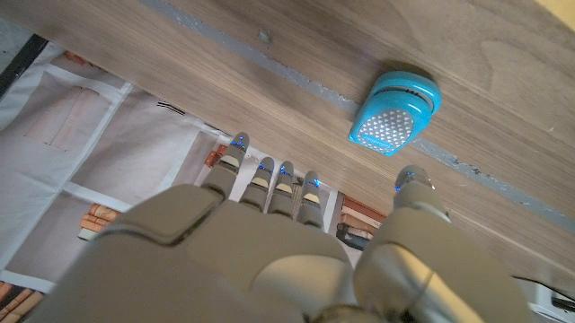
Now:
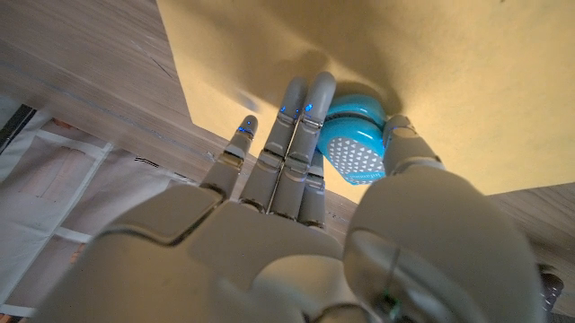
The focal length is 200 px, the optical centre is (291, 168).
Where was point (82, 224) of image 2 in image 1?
[94, 180]
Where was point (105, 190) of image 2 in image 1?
[122, 140]
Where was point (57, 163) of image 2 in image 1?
[68, 105]
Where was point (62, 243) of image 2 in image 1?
[71, 201]
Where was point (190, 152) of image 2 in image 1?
[228, 54]
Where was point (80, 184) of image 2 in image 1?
[93, 131]
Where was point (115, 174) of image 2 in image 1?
[134, 121]
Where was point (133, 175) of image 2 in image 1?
[155, 123]
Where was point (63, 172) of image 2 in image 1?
[74, 116]
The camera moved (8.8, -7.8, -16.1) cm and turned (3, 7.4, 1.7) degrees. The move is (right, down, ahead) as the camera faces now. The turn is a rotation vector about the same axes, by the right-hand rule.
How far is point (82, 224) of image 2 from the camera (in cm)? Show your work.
Match in image 1: (94, 180)
Lens distortion: small
Without the rotation = (94, 180) rotated by (-3, -7.4, -1.7) degrees = (35, 201)
Parallax in x = 35 - 82 = -47 px
Pixels from centre = 35 - 291 = -256 px
Depth = (focal length * move right - pixels from centre * move ahead) / parallax = (200 * 8.8 - (-256) * (-16.1)) / (-47) = (1760 - 4121.6) / (-47) = -2361.6 / (-47) = 50.2 cm
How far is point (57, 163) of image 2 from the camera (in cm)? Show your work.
Match in image 1: (68, 105)
Lens distortion: small
Without the rotation = (68, 105) rotated by (-3, -7.4, -1.7) degrees = (2, 114)
Parallax in x = 2 - 57 = -55 px
Pixels from centre = 2 - 291 = -289 px
Depth = (focal length * move right - pixels from centre * move ahead) / parallax = (200 * 8.8 - (-289) * (-16.1)) / (-55) = (1760 - 4652.9) / (-55) = -2892.9 / (-55) = 52.6 cm
